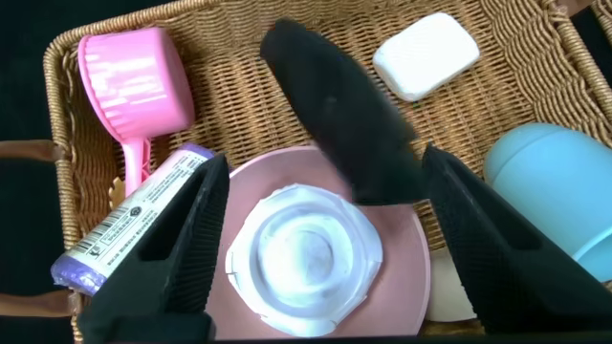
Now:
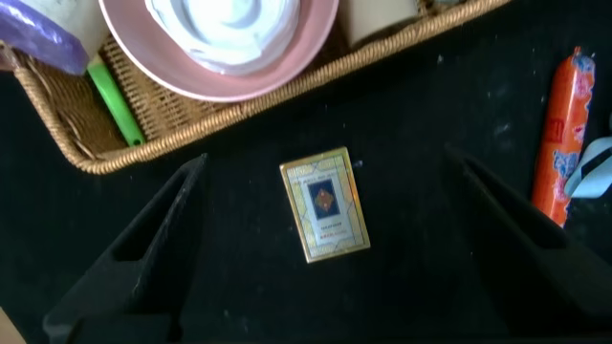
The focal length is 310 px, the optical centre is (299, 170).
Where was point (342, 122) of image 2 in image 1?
out of view
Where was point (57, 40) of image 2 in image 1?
hidden
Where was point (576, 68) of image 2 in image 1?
out of view
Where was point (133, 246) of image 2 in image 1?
on the gripper
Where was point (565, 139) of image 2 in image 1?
out of view
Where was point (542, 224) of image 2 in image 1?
on the gripper
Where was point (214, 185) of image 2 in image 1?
out of view
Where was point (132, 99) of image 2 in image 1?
hidden
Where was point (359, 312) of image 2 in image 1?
out of view
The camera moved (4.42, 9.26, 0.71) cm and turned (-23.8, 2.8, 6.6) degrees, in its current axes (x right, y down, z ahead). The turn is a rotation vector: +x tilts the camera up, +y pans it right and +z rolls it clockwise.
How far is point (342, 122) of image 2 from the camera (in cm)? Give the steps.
In image 1: out of view, so can't triangulate
Estimated depth ≈ 28.5 cm
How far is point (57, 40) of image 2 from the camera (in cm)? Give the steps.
In image 1: hidden, so can't triangulate
Estimated depth ≈ 18.7 cm
